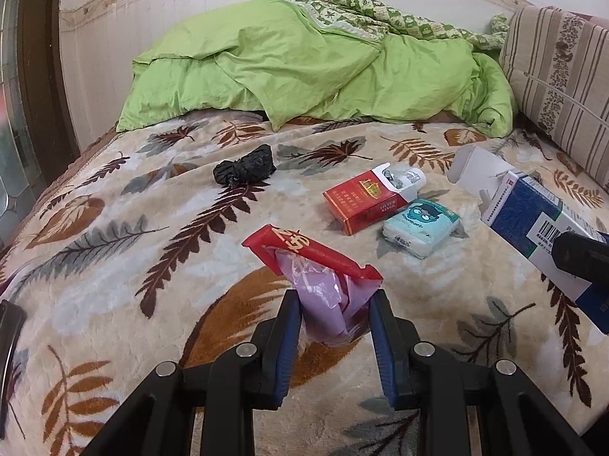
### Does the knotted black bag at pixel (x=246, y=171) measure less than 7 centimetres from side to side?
yep

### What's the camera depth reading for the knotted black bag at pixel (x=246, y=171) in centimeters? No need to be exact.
32

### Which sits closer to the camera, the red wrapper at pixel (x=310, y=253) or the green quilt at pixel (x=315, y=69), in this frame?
red wrapper

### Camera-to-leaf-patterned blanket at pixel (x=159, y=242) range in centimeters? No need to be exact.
24

